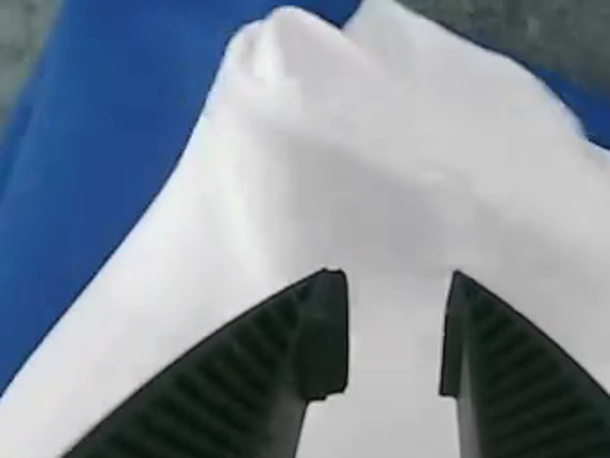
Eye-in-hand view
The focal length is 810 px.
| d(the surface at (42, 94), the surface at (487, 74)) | 8.7 centimetres. |
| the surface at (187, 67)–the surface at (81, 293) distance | 4.9 centimetres. |
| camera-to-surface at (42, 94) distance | 16.0 centimetres. |
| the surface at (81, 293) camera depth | 16.8 centimetres. |
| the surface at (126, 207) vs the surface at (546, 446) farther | The surface at (126, 207). |
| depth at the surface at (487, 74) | 16.2 centimetres. |
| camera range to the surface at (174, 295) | 16.3 centimetres. |
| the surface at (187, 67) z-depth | 15.9 centimetres. |
